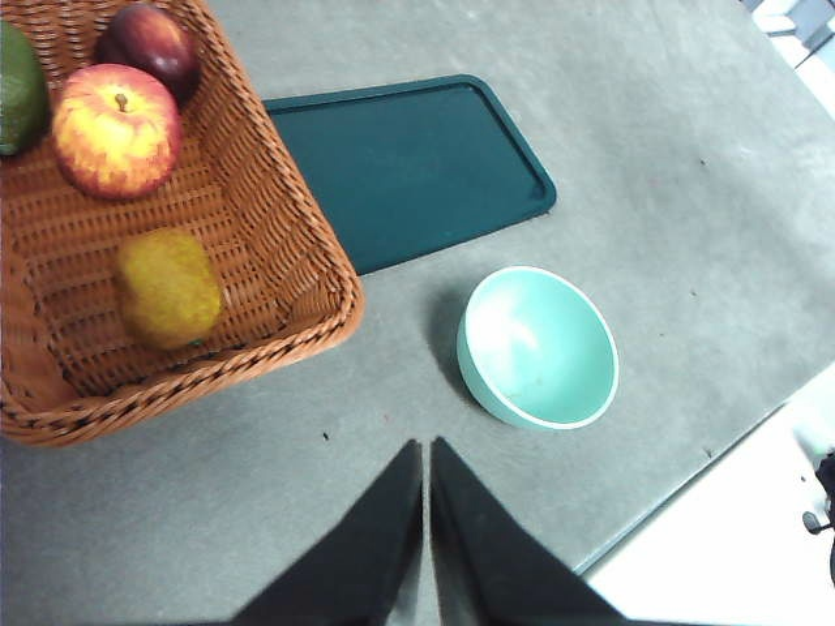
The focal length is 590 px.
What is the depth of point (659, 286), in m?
0.563
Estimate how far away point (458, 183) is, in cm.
51.7
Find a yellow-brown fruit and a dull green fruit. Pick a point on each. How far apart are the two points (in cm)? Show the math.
Yellow-brown fruit: pixel (167, 288), depth ≈ 32.0 cm
Dull green fruit: pixel (20, 89), depth ≈ 33.7 cm
Offset across the image ≈ 14.7 cm
Depth offset = 33.7 − 32.0 = 1.7 cm
Straight-line distance = √(offset across the image² + depth offset²) = √(14.7² + 1.7²) = 14.8 cm
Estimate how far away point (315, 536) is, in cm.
34.7
